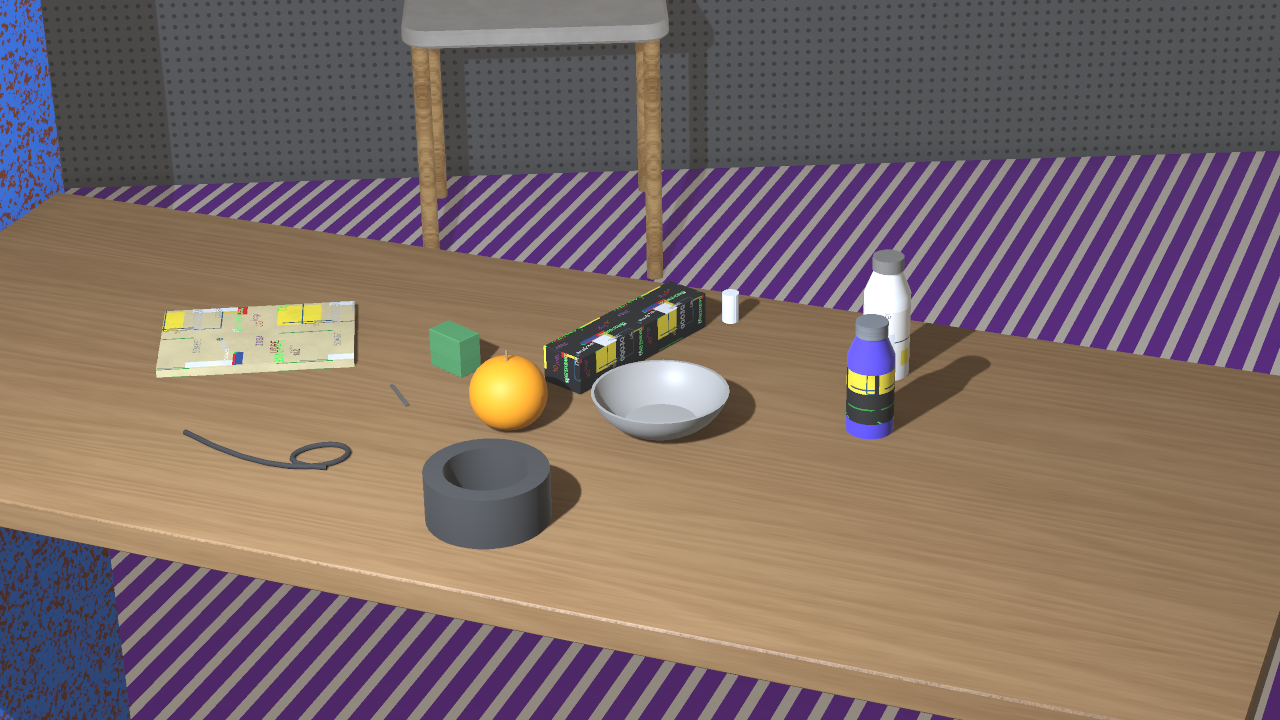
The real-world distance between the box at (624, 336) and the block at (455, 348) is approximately sixteen centimetres.
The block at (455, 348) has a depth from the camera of two hundred fifty-four centimetres.
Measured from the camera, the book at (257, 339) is two hundred sixty-one centimetres away.
